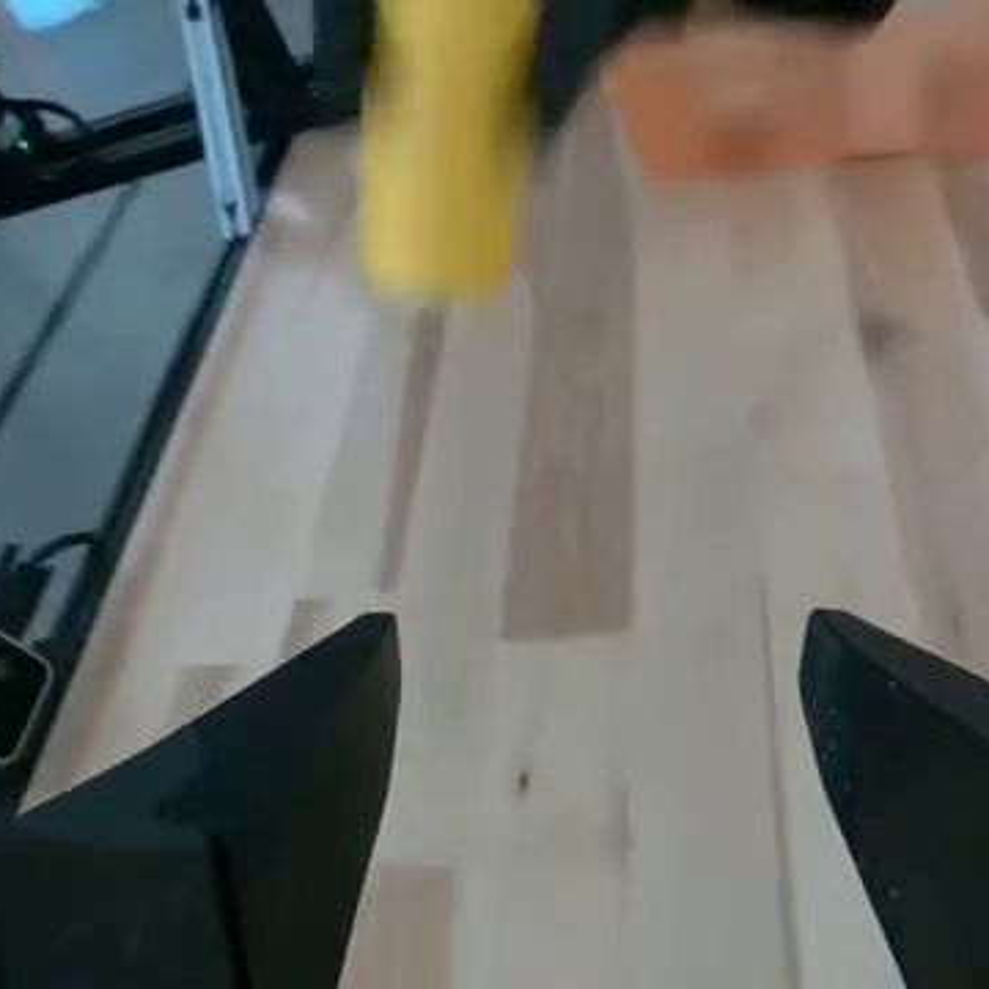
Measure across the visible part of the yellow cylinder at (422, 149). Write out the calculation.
Physical size ≈ 3.0 cm
Edges: (364, 148), (529, 152)
Size in the image = √((529 − 364)² + (152 − 148)²) = 165 px
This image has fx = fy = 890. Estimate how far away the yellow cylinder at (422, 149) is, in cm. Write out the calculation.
Depth = focal length × physical size ÷ size in the image = 890 × 3.0 ÷ 165 = 16.2 cm
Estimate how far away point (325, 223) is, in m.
0.522
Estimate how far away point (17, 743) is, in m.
0.332
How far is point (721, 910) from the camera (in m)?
0.236
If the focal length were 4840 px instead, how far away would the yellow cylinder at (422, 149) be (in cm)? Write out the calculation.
Depth = focal length × physical size ÷ size in the image = 4840 × 3.0 ÷ 165 = 88.0 cm
